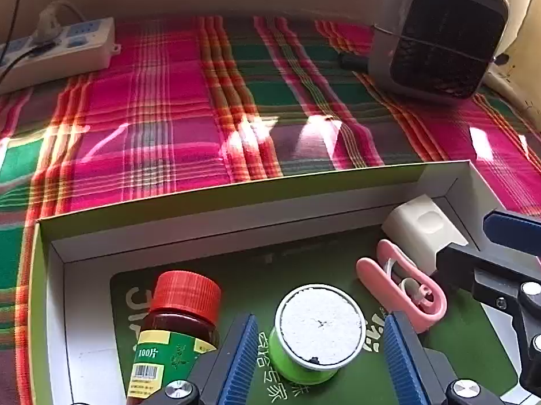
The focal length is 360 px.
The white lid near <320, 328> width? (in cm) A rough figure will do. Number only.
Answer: 3
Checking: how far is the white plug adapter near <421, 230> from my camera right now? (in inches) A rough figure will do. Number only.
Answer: 7
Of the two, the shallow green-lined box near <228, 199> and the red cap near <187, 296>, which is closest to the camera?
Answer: red cap
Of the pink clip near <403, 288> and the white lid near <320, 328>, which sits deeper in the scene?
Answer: pink clip
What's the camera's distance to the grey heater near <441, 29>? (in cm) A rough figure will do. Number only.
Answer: 25
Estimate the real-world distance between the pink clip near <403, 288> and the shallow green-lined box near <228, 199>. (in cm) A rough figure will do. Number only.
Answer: 9
